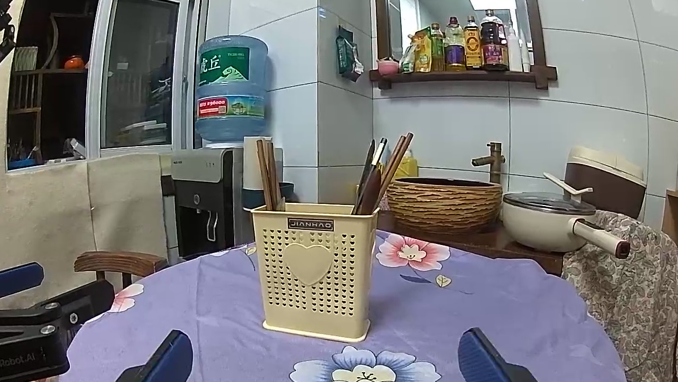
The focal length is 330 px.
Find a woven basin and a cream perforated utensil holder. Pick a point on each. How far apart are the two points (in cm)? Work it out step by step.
Woven basin: at (430, 204), depth ≈ 89.2 cm
Cream perforated utensil holder: at (313, 250), depth ≈ 37.0 cm
Difference across the image ≈ 32.5 cm
Depth difference = 89.2 - 37.0 = 52.2 cm
Distance = √(difference across the image² + depth difference²) = √(32.5² + 52.2²) = 61.5 cm
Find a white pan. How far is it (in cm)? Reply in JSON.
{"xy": [540, 221], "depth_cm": 68.6}
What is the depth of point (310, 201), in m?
1.174
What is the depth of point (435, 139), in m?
1.259
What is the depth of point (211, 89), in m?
1.012
